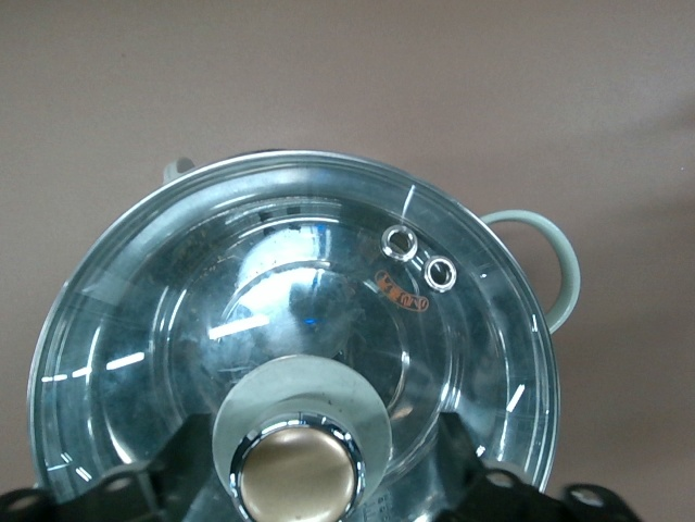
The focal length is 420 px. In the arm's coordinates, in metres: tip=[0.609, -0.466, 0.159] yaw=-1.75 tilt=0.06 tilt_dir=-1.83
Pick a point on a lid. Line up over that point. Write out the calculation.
Lid: at (266, 256)
Going straight down, the gripper lands at: (324, 425)
Offset right in the picture ≈ -0.026 m
Offset up in the picture ≈ 0.063 m
Picture right, in the arm's axes = (cos(yaw), sin(yaw)) = (cos(-1.75), sin(-1.75)) = (-0.178, -0.984)
Picture up, in the arm's axes = (-sin(yaw), cos(yaw)) = (0.984, -0.178)
Move = offset right * picture right + offset up * picture up = -0.026 * (-0.178, -0.984) + 0.063 * (0.984, -0.178) = (0.067, 0.014) m
New position = tip + move = (0.609, -0.466) + (0.067, 0.014) = (0.676, -0.452) m
Length of the move = sqrt(0.067^2 + 0.014^2) = 0.068 m
Lined up before moving (within 0.02 m)? 0.068 >= 0.02, so no
